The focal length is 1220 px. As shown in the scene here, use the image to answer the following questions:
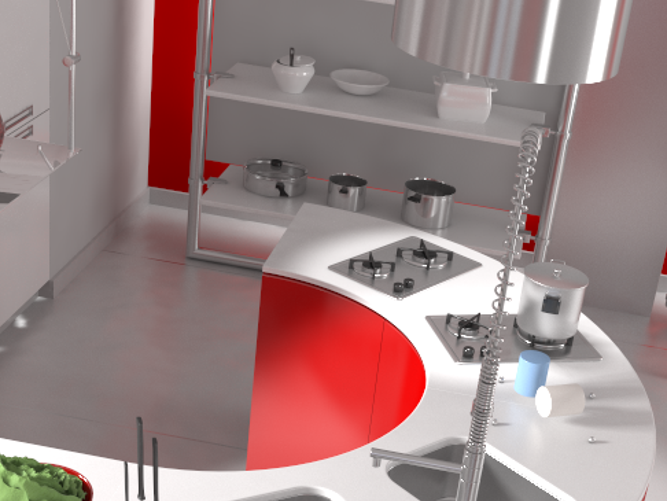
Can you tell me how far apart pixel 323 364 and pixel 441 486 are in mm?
912

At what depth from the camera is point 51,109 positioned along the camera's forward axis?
16.8 ft

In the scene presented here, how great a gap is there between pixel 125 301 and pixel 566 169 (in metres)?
2.13

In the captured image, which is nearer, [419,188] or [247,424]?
[247,424]

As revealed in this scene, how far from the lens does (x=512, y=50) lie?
3117 mm

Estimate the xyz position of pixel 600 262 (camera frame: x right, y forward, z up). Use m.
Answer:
(1.30, 5.85, -0.06)

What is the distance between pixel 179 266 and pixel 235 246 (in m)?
0.40

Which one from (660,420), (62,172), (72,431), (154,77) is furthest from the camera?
(154,77)

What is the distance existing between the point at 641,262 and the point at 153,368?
2417 mm

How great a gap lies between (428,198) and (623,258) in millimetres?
1063

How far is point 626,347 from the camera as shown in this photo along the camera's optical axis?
5561 millimetres

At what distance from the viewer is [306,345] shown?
12.7ft

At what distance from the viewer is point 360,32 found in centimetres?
575

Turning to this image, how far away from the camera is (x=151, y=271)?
19.1 ft

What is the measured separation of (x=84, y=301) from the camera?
17.9ft

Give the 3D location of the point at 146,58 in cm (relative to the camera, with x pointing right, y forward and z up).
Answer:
(-93, 622, 96)

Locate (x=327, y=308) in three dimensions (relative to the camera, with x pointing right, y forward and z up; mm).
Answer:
(-18, 3773, -179)

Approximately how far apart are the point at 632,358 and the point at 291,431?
210cm

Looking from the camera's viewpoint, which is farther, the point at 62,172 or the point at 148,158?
the point at 148,158

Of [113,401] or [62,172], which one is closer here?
[113,401]

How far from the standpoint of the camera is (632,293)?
5877mm

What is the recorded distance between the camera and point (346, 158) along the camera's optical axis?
599 centimetres

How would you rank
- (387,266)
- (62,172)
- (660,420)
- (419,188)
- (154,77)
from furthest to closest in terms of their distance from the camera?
1. (154,77)
2. (419,188)
3. (62,172)
4. (660,420)
5. (387,266)
